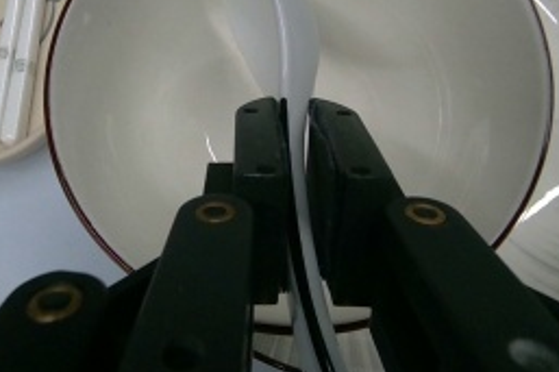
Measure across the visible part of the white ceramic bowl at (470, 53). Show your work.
Actual size ≈ 11.5 cm
Edges: (48, 76), (542, 40)
Size in pixels = √((542 − 48)² + (76 − 40)²) = 495 px
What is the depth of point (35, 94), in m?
0.187
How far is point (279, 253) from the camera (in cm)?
7.7
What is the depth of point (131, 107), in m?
0.145
